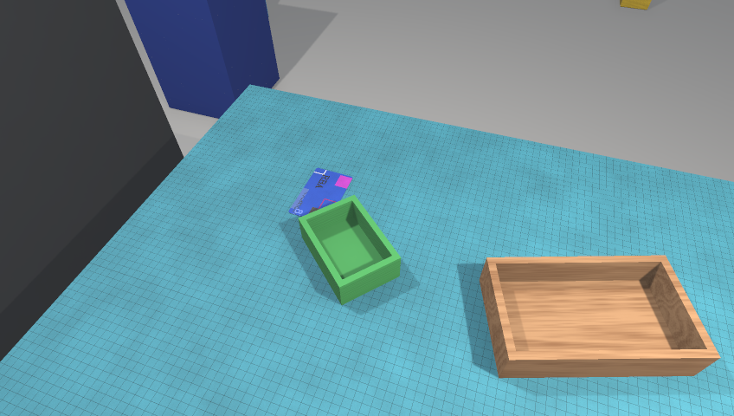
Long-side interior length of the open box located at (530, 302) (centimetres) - 16.8 centimetres
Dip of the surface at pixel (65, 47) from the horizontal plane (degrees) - 90°
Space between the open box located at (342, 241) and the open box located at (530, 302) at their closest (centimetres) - 8.8 centimetres
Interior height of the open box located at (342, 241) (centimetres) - 3.0 centimetres
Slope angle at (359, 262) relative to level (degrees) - 0°
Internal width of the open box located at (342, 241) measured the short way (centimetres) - 5.9 centimetres
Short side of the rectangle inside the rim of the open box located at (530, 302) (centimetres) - 9.2 centimetres
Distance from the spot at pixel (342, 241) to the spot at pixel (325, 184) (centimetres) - 10.2 centimetres
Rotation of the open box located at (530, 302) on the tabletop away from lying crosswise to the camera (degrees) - 0°
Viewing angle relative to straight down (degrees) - 41°
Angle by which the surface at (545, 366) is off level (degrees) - 90°
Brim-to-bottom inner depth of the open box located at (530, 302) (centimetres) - 3.5 centimetres
